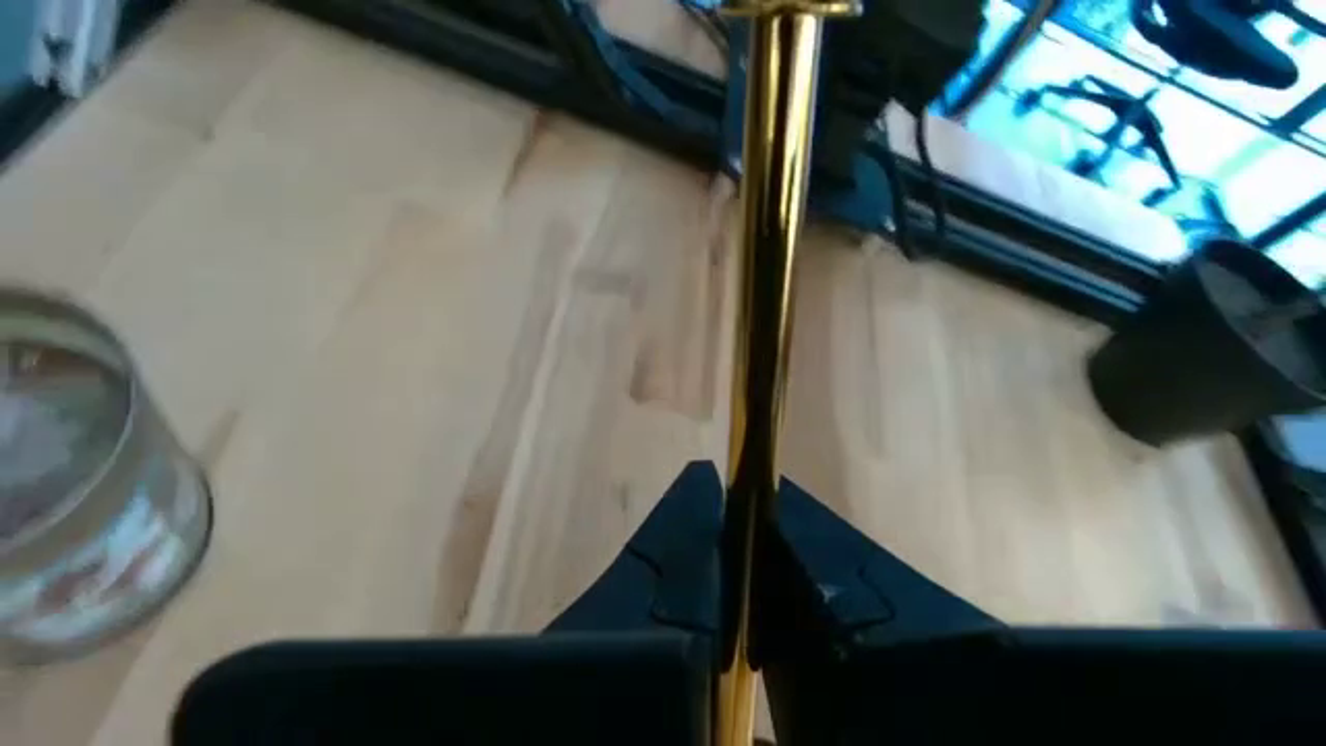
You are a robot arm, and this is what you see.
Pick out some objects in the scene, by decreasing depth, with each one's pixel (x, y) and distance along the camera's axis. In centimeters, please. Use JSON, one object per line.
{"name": "black cup", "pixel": [1196, 359], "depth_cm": 38.8}
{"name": "clear glass jar", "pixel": [104, 512], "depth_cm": 16.2}

